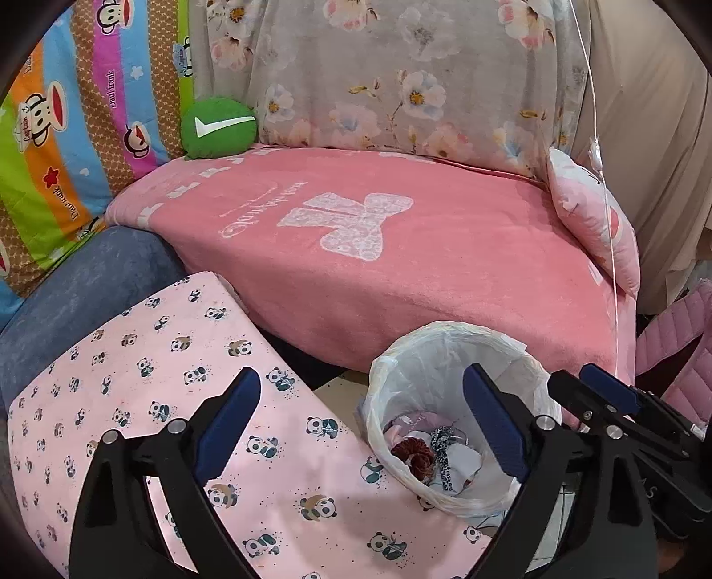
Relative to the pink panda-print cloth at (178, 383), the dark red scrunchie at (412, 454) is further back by 8.6cm.
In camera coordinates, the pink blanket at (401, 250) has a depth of 44.4cm.
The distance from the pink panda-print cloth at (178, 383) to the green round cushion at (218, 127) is 104.0cm.
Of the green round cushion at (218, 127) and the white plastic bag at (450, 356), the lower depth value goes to the white plastic bag.
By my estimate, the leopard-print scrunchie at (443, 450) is 38.3cm from the camera.
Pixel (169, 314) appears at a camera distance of 36.7cm.
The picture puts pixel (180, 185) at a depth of 67.5cm.
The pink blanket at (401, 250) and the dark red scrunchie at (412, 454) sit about 33.1cm from each other.
